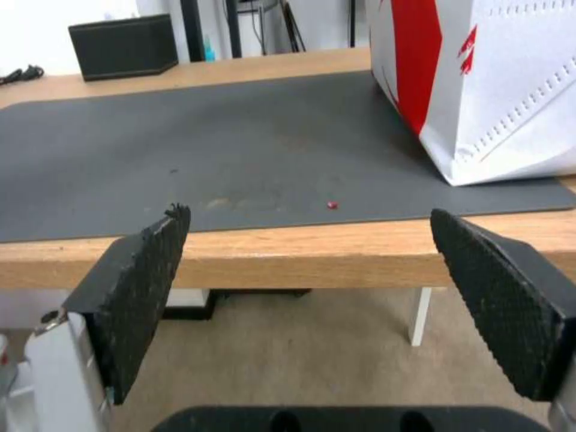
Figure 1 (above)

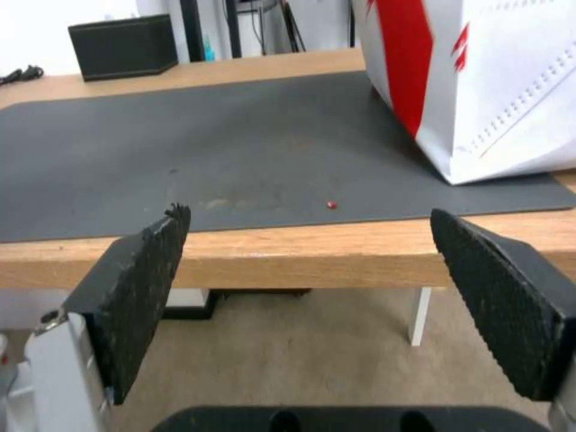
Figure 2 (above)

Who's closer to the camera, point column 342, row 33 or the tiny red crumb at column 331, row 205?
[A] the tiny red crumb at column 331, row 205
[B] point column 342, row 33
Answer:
A
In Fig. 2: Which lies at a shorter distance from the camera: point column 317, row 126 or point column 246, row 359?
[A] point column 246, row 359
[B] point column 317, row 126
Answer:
B
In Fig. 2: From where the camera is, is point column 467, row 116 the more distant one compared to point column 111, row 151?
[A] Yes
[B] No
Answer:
B
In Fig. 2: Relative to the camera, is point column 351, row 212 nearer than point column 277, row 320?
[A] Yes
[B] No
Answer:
A
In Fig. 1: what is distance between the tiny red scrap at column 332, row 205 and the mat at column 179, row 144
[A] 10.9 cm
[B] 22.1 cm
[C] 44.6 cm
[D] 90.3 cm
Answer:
B
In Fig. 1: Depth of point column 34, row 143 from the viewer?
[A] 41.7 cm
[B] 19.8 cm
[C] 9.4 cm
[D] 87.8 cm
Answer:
A
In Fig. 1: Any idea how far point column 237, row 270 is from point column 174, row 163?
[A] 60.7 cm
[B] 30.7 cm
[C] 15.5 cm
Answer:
C
